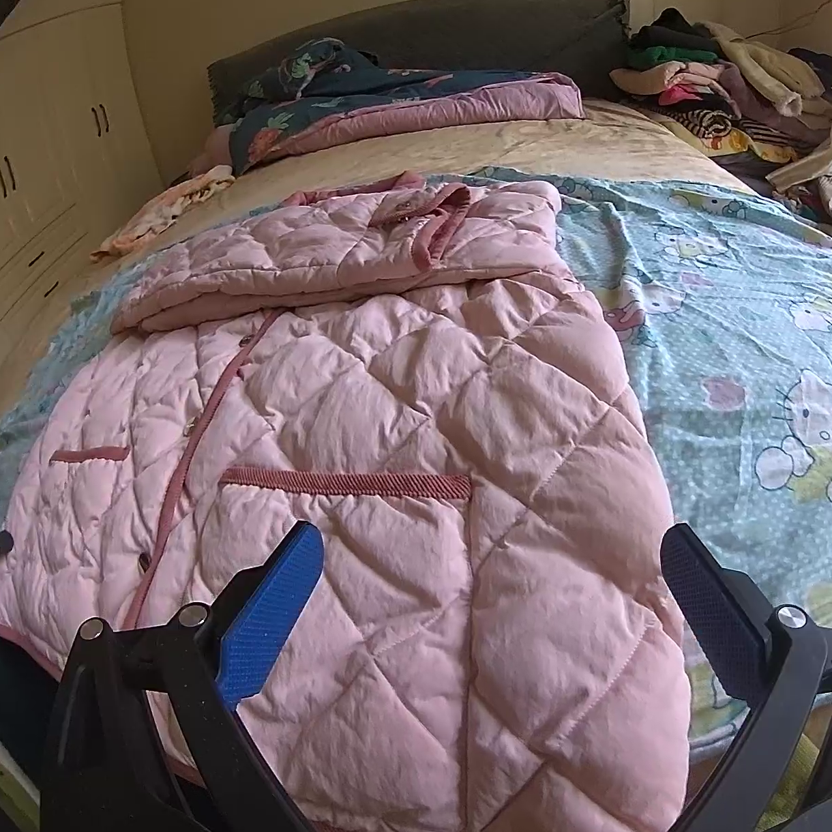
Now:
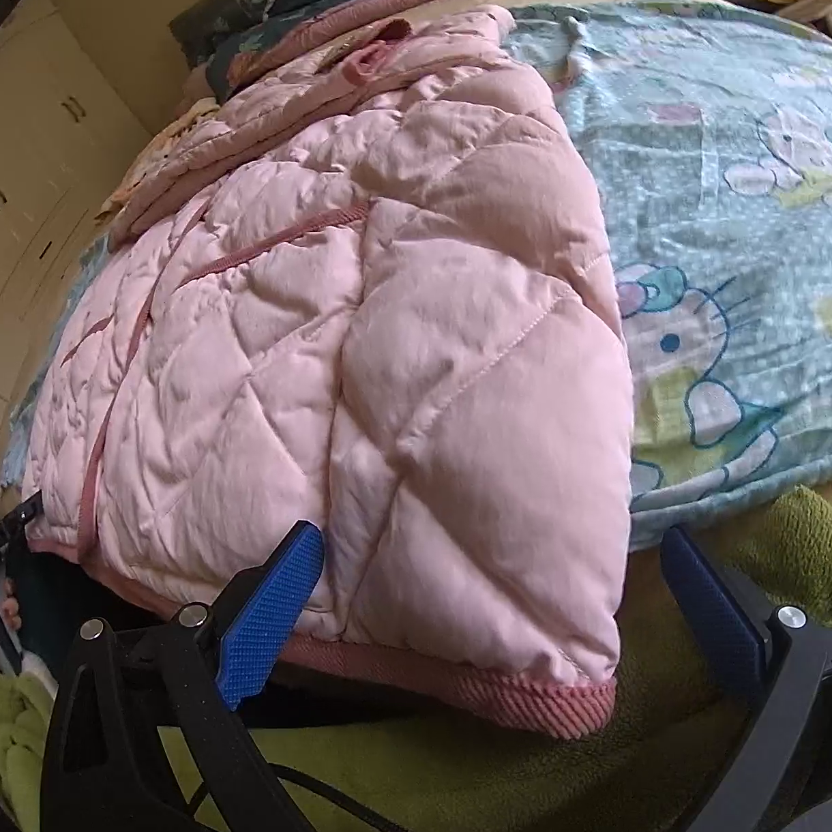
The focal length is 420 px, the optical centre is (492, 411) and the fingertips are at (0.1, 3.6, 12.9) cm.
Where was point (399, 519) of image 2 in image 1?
[551, 790]
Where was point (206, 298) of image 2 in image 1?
[280, 523]
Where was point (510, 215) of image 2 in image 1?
[616, 547]
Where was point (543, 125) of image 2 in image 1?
[631, 424]
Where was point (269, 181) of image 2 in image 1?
[334, 381]
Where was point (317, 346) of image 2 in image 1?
[443, 639]
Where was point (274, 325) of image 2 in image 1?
[387, 603]
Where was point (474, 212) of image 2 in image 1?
[584, 534]
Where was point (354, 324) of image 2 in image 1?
[485, 630]
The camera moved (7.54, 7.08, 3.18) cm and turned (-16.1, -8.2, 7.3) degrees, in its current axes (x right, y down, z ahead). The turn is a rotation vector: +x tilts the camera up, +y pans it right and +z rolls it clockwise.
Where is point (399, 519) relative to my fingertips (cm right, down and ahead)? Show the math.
Same point in image 1: (551, 790)
Lens distortion: too large to triangulate
Depth ~ 10.0 cm
Right of the camera ~ -2.3 cm
Down from the camera ~ 2.7 cm
From the fingertips = (right, down, depth) - fingertips = (-2.3, 2.7, 10.0) - (0.1, 3.6, 12.9) = (-2.4, -0.9, -2.9) cm
Between the fingers? maybe
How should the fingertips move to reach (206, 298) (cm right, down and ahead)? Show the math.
Same point in image 1: (280, 523)
Lens distortion: too large to triangulate
Depth ~ 17.3 cm
Right of the camera ~ -14.7 cm
Down from the camera ~ -5.8 cm
From the fingertips = (right, down, depth) - fingertips = (-14.7, -5.8, 17.3) - (0.1, 3.6, 12.9) = (-14.8, -9.4, 4.4) cm
Between the fingers? no
